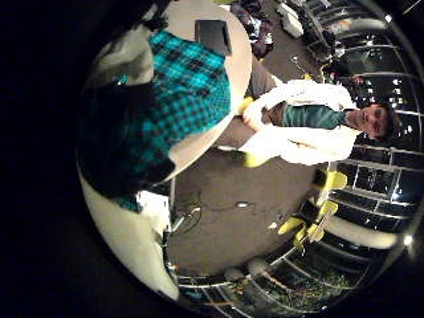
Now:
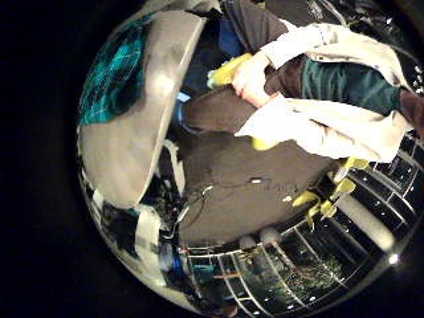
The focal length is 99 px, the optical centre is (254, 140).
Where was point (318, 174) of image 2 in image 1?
[300, 200]
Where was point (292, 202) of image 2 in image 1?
[277, 229]
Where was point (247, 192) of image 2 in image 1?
[233, 217]
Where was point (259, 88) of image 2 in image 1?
[257, 119]
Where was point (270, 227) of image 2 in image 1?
[258, 258]
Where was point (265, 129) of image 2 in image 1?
[260, 145]
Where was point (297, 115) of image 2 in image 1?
[280, 136]
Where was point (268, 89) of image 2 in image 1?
[263, 120]
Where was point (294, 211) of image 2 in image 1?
[281, 240]
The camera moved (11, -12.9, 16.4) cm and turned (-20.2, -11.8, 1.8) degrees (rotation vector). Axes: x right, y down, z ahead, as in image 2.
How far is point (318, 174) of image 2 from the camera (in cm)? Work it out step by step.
Match in image 1: (300, 200)
Lens distortion: too large to triangulate
Depth by eye ≈ 193.0 cm
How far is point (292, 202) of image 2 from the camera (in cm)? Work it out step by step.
Match in image 1: (277, 229)
Lens distortion: too large to triangulate
Depth by eye ≈ 195.5 cm
